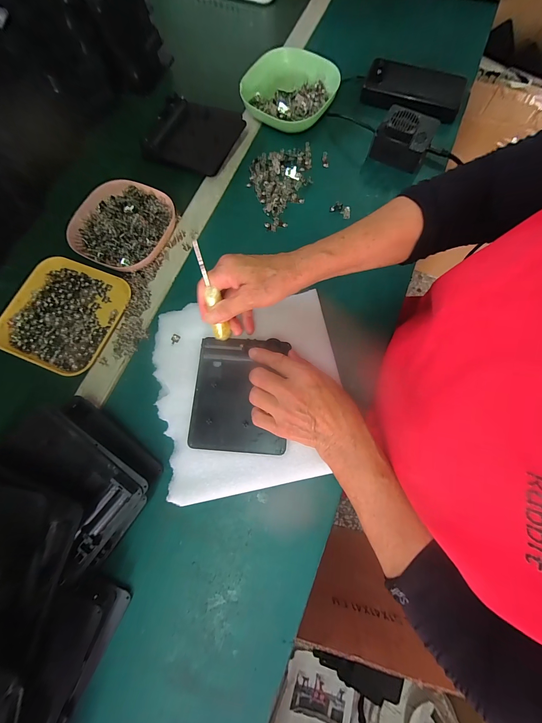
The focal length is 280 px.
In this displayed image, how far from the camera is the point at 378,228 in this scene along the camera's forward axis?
10.88 inches

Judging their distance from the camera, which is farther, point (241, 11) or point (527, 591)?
point (241, 11)

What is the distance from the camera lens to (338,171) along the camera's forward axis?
0.43 meters

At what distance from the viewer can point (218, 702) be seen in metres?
0.25

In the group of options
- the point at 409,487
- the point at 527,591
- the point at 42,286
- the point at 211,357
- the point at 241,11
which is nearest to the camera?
the point at 527,591

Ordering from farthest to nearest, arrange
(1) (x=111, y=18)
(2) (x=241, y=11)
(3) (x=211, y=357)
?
1. (2) (x=241, y=11)
2. (1) (x=111, y=18)
3. (3) (x=211, y=357)

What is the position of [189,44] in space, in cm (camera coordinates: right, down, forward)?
(-17.9, -69.7, 62.6)

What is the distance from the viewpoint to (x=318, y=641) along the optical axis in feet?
1.17

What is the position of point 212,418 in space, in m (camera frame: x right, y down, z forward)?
(-0.067, 0.066, 0.316)

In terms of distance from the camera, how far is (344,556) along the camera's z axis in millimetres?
556

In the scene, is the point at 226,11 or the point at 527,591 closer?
the point at 527,591

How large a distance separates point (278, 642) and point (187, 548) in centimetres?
12.6

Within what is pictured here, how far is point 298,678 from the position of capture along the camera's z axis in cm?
63.8

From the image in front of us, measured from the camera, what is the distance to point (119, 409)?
0.34 meters

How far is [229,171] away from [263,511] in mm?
485

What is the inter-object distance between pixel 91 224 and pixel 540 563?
1.837 feet

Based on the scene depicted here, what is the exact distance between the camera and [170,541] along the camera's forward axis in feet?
0.97

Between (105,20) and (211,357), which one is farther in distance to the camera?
(105,20)

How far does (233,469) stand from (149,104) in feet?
2.15

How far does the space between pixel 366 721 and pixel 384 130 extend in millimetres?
1156

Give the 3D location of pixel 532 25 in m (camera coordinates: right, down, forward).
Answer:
(0.749, -0.962, 0.816)

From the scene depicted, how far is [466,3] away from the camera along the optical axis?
1.751ft

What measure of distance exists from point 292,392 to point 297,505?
5.27 inches
